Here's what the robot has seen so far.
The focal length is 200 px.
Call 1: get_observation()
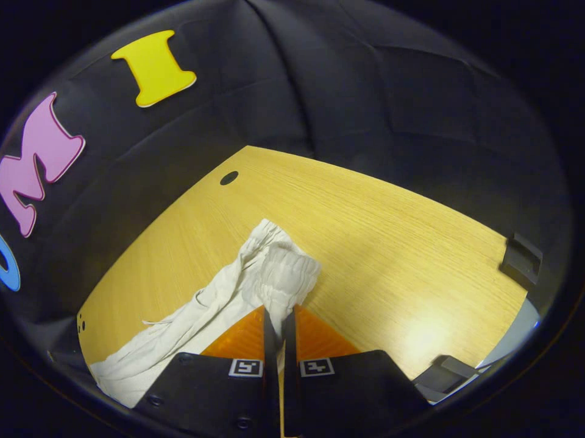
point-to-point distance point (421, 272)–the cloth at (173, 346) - 33 cm
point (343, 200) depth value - 30 cm
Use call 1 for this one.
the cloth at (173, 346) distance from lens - 17 cm
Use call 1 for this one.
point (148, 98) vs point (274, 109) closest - point (148, 98)
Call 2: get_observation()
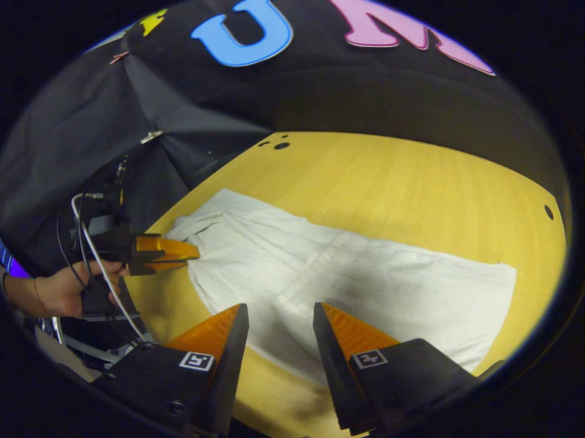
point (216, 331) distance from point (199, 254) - 23 cm
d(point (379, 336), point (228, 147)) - 81 cm
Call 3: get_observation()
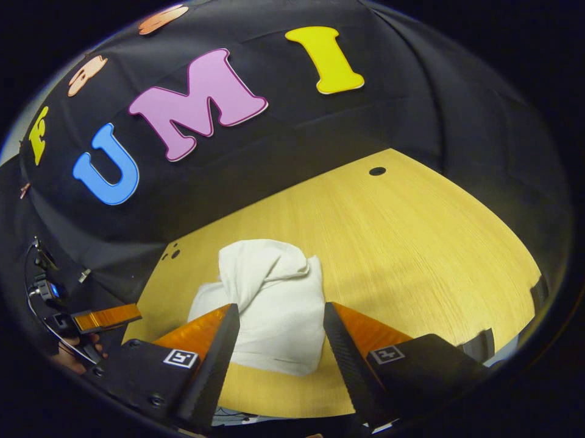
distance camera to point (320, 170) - 70 cm
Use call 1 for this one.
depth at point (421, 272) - 18 cm
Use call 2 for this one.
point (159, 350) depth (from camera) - 6 cm
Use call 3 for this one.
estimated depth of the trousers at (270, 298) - 33 cm
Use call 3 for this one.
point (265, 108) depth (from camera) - 50 cm
